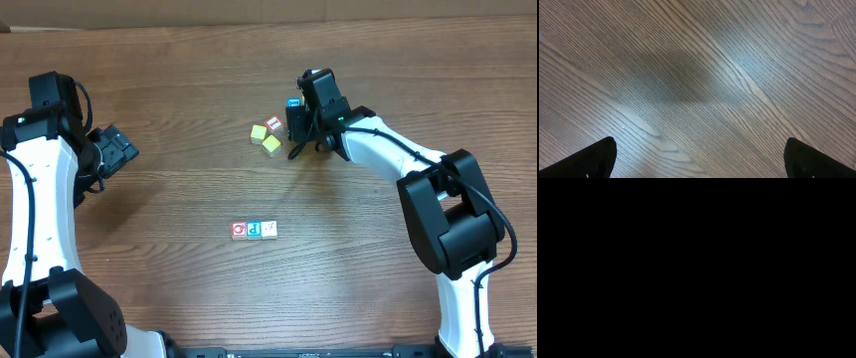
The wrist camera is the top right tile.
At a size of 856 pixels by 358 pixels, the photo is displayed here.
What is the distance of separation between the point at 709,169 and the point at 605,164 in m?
0.228

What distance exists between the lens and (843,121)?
256 millimetres

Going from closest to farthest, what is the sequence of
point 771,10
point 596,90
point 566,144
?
point 771,10
point 596,90
point 566,144

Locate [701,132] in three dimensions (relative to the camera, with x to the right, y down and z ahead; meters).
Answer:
(0.004, 0.069, 0.256)

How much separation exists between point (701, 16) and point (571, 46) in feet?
0.605

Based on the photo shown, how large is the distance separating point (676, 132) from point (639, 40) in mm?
149

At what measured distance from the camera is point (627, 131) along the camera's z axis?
253mm

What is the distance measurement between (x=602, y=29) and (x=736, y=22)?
0.181 metres

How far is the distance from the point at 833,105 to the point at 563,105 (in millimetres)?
417

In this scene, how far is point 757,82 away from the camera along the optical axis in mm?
238

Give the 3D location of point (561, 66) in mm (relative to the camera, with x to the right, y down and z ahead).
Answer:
(-196, -33, 227)

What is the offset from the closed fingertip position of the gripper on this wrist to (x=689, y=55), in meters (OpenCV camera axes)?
(-0.012, -0.081, 0.131)

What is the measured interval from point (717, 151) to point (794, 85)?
0.516ft

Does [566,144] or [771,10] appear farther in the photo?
[566,144]

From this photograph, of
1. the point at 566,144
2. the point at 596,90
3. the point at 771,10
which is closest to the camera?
the point at 771,10

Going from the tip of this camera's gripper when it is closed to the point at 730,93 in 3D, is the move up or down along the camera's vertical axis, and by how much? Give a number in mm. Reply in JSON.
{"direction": "up", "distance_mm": 28}

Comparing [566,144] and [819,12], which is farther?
[566,144]

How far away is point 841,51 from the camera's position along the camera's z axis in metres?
0.230

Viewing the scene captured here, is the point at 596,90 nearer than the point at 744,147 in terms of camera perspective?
Yes

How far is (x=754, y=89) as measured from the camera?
0.788 ft

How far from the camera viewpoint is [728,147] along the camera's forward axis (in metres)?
0.263

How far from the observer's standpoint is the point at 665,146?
0.261 metres

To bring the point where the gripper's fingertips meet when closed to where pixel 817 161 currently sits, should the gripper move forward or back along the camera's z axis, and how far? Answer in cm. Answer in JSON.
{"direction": "back", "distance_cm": 2.8}

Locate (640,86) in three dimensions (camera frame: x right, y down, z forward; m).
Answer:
(-0.085, -0.004, 0.236)

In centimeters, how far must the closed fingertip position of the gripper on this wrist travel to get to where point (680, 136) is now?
16.9

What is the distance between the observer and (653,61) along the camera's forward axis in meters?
0.228

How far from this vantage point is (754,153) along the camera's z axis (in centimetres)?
26.7
